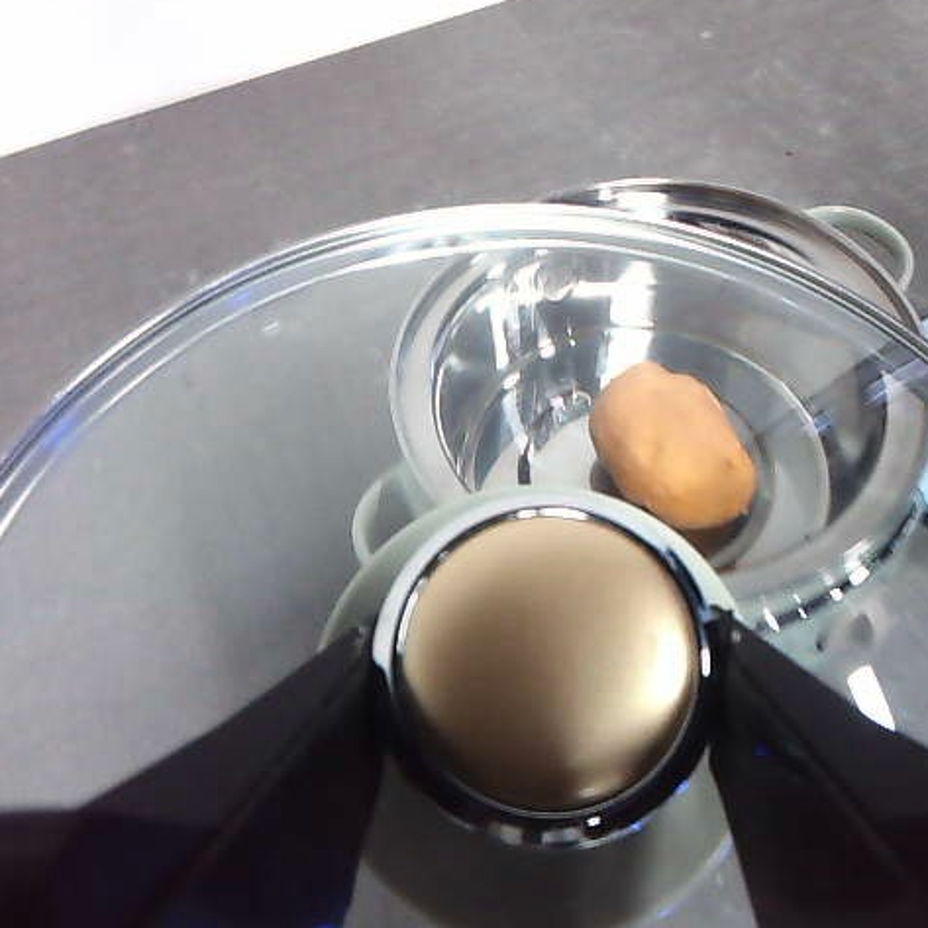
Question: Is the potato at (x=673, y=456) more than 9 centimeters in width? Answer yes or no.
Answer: No

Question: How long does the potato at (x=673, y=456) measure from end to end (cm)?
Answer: 8.7

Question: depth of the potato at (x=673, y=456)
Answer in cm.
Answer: 42.2

